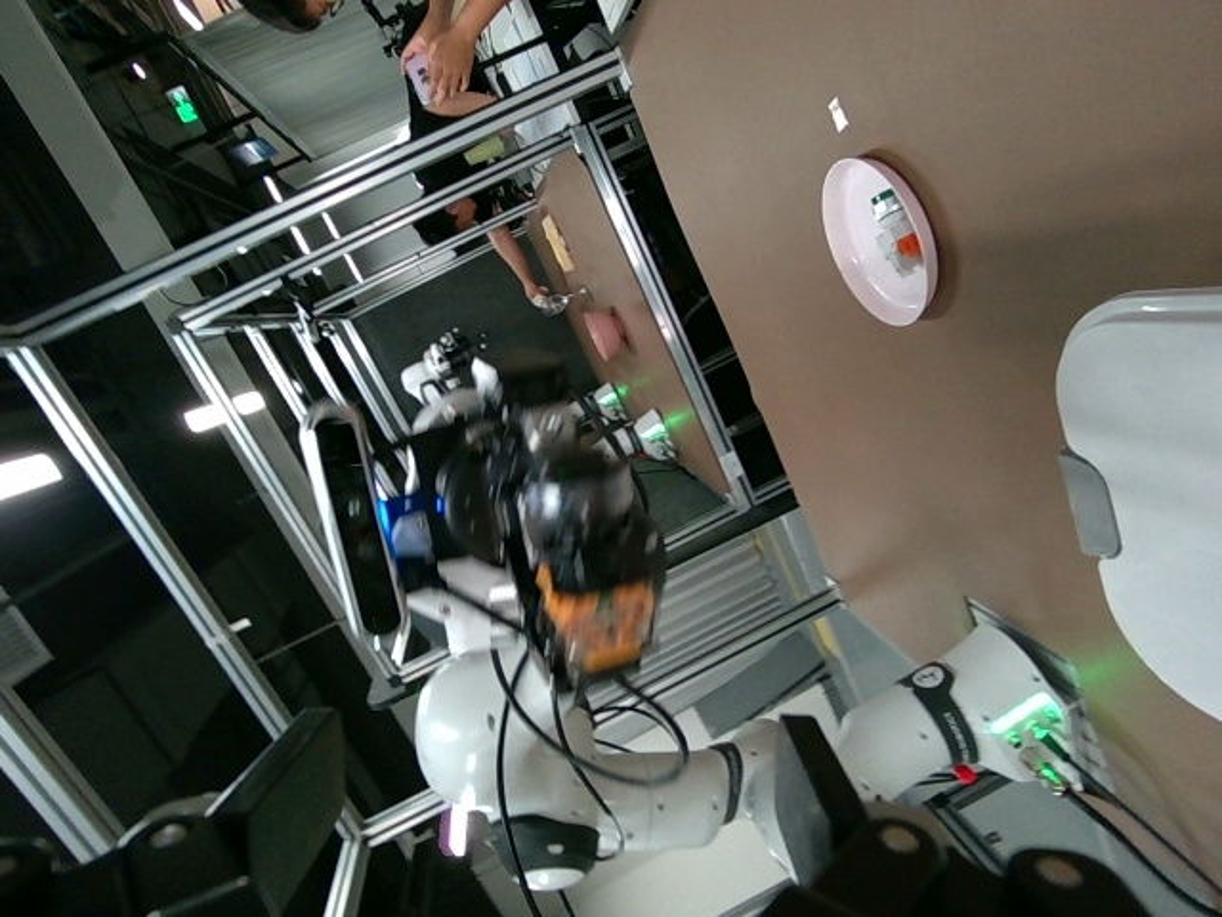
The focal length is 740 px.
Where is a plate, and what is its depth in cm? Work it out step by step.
Position in the image: (869, 237)
Edge pixels: (842, 161), (919, 315)
Apparent span = √((919 − 842)² + (315 − 161)²) = 172 px
Actual span ≈ 17.8 cm
Distance = focal length × actual span ÷ apparent span = 740 × 17.8 ÷ 172 = 76.6 cm
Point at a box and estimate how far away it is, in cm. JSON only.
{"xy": [1146, 478], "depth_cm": 36.3}
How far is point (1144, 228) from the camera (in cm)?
48.0
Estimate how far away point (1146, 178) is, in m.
0.463
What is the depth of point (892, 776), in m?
0.854
